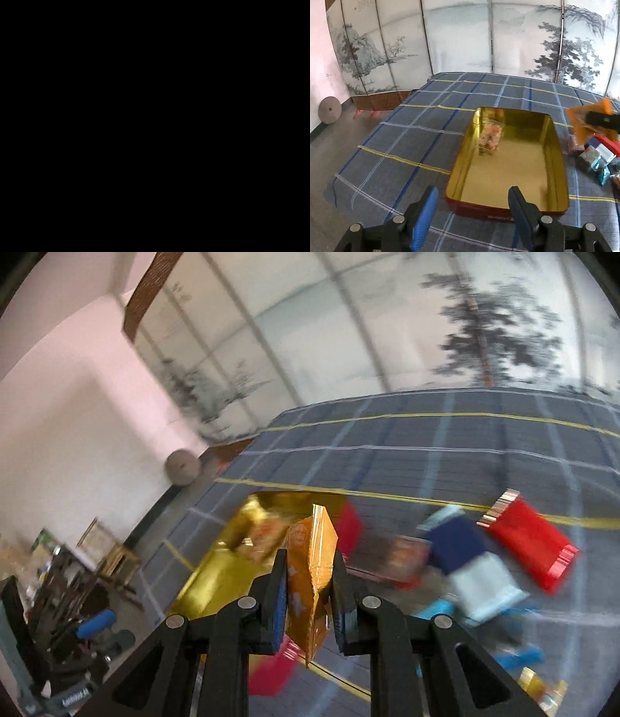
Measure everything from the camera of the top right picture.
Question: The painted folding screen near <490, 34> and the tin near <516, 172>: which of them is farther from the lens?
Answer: The painted folding screen.

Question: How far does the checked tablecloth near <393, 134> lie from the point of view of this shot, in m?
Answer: 0.399 m.

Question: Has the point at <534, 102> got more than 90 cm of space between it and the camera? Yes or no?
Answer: No.

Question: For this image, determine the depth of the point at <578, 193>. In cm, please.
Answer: 20.6 cm.

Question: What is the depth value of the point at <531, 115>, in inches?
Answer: 13.3 in.

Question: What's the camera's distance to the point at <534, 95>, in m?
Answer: 0.507 m.

